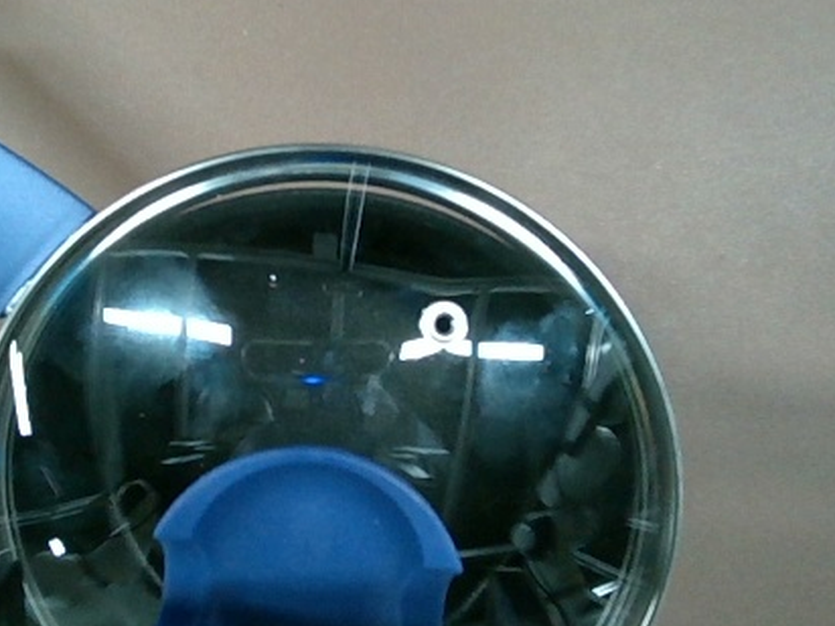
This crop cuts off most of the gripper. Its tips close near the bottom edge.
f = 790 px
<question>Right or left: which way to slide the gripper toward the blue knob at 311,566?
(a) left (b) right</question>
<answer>(b)</answer>
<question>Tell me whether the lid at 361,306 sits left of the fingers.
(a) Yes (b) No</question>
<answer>(b)</answer>
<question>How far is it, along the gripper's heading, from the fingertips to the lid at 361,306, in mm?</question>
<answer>11 mm.</answer>
